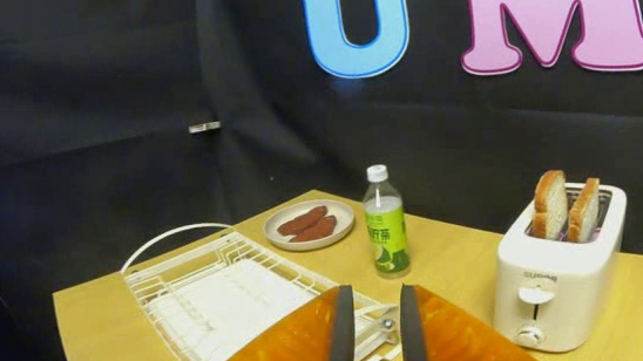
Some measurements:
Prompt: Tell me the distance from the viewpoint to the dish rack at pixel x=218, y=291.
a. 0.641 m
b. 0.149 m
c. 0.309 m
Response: a. 0.641 m

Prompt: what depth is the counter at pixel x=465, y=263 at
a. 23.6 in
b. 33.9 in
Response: a. 23.6 in

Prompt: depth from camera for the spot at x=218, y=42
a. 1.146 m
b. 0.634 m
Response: a. 1.146 m

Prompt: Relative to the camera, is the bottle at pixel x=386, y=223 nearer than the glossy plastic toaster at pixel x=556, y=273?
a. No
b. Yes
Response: a. No

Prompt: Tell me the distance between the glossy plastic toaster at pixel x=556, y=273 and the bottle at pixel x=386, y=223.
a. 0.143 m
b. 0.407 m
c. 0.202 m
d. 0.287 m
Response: d. 0.287 m

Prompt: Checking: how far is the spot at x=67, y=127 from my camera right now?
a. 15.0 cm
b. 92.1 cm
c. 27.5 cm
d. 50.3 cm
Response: b. 92.1 cm

